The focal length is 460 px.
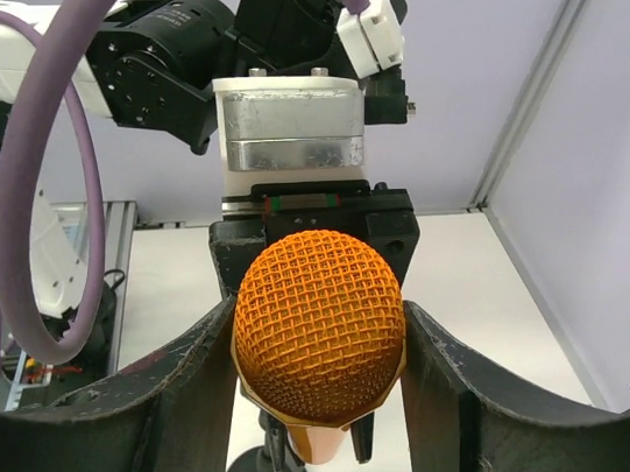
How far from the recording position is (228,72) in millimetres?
241

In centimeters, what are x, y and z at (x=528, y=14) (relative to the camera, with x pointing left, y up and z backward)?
(-34.6, 35.9, -73.0)

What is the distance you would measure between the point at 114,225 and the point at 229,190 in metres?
0.721

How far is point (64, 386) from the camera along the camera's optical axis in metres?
0.616

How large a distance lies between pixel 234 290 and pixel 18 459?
0.154m

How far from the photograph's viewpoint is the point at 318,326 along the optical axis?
10.3 centimetres

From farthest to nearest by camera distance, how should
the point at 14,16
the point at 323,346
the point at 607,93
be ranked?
the point at 607,93
the point at 14,16
the point at 323,346

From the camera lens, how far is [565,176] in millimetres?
769

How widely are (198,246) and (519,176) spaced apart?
63.2 centimetres

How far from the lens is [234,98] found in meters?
0.152

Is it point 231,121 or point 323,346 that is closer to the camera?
point 323,346

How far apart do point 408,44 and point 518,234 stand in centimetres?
43.5

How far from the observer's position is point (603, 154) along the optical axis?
689 millimetres

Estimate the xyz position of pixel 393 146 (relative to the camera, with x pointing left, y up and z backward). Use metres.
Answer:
(-0.152, 0.174, -0.887)

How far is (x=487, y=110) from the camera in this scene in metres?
0.856

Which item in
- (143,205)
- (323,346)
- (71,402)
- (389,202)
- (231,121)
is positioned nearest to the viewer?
(71,402)

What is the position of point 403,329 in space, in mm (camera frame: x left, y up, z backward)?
(-21, -23, -109)

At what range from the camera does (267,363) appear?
4.29 inches

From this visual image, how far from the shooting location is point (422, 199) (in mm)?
1005

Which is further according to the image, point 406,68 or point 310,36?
point 406,68

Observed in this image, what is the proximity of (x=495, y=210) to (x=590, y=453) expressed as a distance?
1.017 meters

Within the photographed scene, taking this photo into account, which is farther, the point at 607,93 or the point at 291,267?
the point at 607,93

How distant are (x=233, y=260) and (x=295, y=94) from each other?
0.067m
